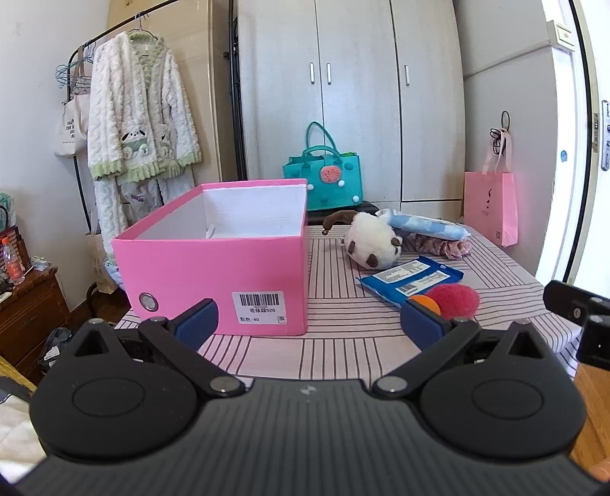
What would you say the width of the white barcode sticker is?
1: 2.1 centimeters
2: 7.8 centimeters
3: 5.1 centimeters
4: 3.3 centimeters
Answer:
3
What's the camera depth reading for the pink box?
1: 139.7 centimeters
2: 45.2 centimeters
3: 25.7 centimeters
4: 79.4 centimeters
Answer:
3
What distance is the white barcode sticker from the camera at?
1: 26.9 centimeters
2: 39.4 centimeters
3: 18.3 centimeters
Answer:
1
